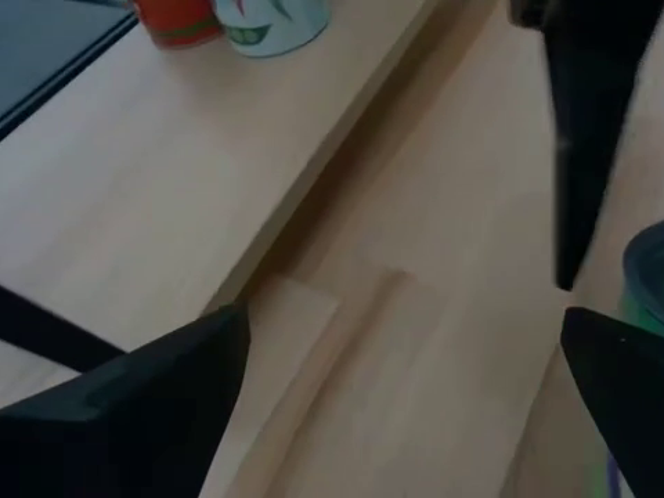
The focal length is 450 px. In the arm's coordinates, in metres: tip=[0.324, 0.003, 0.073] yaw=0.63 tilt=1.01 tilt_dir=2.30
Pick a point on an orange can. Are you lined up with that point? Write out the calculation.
Orange can: at (181, 21)
Where the gripper would land if lowered straight down: (435, 425)
Error right in the picture ≈ -0.126 m
Error up in the picture ≈ 0.211 m
Picture right, in the arm's axes = (cos(yaw), sin(yaw)) = (cos(0.63), sin(0.63)) = (0.808, 0.589)
Picture up, in the arm's axes = (-sin(yaw), cos(yaw)) = (-0.589, 0.808)
Move = error right · picture right + error up · picture up = -0.126 · (0.808, 0.589) + 0.211 · (-0.589, 0.808) = (-0.226, 0.096) m
Target = tip + move = (0.324, 0.003) + (-0.226, 0.096) = (0.098, 0.099) m
Length of the move = √((-0.226)² + 0.096²) = 0.246 m
Lined up (within 0.02 m)? 0.246 ≥ 0.02, so no
